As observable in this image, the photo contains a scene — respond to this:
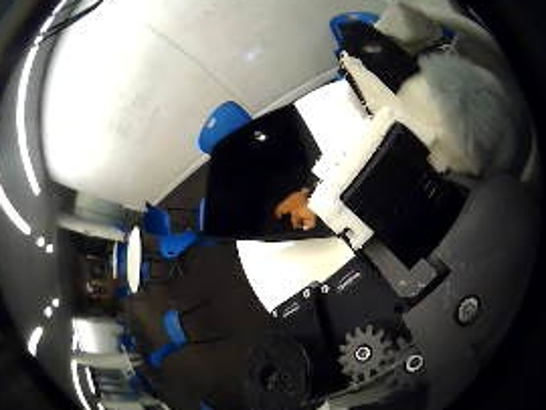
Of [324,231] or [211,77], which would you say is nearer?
[324,231]

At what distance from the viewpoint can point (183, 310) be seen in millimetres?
1880

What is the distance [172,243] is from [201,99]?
5.228 feet

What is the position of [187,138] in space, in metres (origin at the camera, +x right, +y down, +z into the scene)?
(-1.237, -0.957, 1.868)

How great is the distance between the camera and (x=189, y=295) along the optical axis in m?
1.89

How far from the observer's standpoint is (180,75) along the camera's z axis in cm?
106.1

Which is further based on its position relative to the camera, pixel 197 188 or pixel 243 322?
pixel 197 188

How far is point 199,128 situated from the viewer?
1.78 m

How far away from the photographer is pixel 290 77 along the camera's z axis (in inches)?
55.11

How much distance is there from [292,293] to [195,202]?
2275 millimetres

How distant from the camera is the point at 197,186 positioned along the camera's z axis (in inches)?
94.05

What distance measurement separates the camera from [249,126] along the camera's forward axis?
1.218ft

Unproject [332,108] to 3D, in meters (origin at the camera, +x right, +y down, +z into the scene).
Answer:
(0.261, -0.408, 0.550)

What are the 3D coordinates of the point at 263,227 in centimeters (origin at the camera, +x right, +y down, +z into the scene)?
(-3.4, 8.5, 57.1)

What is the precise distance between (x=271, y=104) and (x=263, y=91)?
0.685 ft

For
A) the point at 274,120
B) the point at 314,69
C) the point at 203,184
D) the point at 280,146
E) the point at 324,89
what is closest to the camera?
the point at 274,120

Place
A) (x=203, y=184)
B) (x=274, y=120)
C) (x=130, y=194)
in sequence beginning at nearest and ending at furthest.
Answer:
1. (x=274, y=120)
2. (x=203, y=184)
3. (x=130, y=194)

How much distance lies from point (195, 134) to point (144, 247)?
9.913 feet

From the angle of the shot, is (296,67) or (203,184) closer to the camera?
(296,67)

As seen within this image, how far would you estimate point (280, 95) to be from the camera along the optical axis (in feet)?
5.27

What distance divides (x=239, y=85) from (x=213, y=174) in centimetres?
159.5

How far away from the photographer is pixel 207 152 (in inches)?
39.58

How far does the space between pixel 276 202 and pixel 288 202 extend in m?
0.09
